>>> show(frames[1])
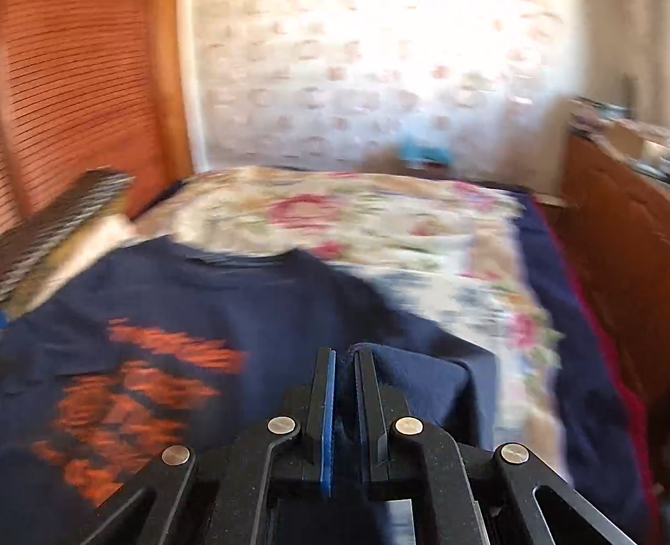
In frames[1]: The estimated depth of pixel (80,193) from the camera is 43 cm.
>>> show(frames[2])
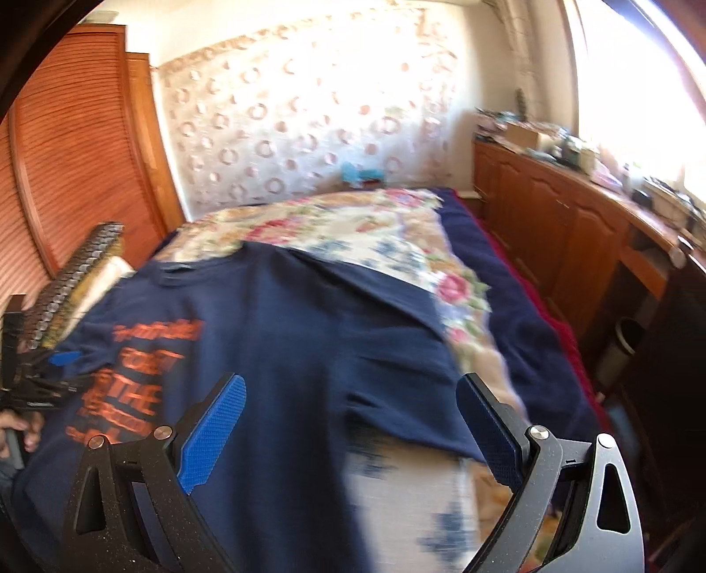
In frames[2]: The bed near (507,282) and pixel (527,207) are 98 cm apart.
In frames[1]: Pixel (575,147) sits 147 cm from the camera.
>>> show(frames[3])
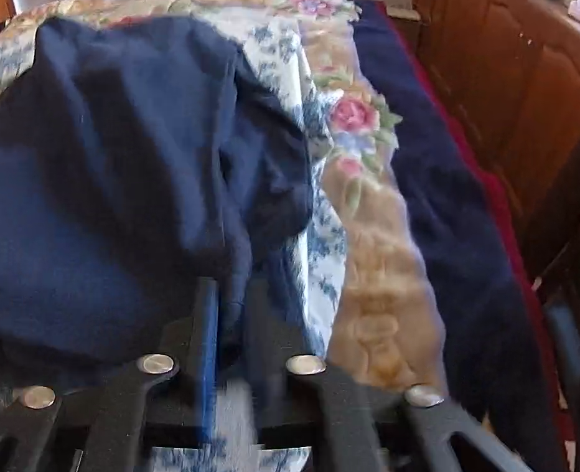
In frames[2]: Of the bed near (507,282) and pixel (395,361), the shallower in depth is pixel (395,361).
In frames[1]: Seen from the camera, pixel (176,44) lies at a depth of 172 cm.
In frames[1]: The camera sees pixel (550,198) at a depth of 170 cm.
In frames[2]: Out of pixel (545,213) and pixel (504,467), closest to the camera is pixel (504,467).
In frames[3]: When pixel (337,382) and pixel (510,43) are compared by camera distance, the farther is pixel (510,43).
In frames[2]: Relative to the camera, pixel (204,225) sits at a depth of 126 cm.
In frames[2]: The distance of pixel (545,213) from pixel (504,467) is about 149 cm.
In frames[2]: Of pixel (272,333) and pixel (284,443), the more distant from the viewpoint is pixel (272,333).
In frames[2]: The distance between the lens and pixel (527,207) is 126 cm.
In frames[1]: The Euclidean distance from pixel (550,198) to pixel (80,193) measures 212 cm.
